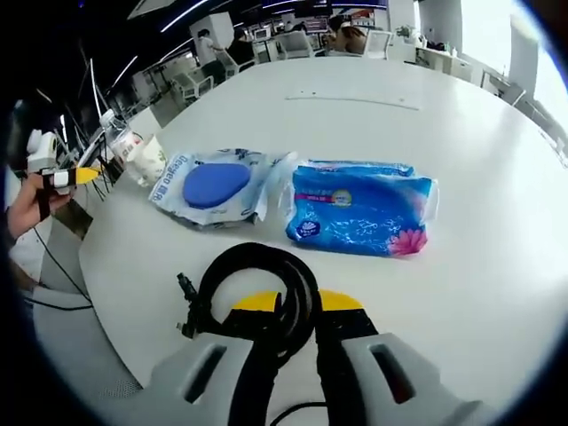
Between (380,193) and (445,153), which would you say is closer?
(380,193)

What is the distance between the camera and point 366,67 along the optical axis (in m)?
0.493

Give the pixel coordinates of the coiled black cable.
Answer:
(258,284)

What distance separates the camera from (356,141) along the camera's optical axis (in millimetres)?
236

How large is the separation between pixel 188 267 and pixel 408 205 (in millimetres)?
225

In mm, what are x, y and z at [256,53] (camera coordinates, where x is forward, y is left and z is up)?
(2305, 616, 2577)

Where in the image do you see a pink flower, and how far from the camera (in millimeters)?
(409, 242), 135 millimeters

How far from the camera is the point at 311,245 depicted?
16.2 cm

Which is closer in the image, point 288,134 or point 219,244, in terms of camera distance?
point 219,244

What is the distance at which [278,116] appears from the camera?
32.0 centimetres

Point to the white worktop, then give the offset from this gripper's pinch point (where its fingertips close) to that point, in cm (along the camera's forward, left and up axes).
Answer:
(400, 114), offset (13.9, -18.3, 22.2)

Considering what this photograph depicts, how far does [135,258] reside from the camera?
0.621 ft

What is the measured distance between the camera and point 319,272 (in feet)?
0.481

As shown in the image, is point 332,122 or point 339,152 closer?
point 339,152

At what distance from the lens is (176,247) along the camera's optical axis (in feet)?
0.618

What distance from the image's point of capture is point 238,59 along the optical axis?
208.6 centimetres

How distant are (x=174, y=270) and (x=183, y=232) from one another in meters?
0.048

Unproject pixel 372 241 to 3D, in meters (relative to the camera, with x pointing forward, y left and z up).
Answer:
(0.146, -0.067, -0.029)

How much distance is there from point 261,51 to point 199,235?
12.429 ft

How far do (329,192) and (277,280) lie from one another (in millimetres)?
90
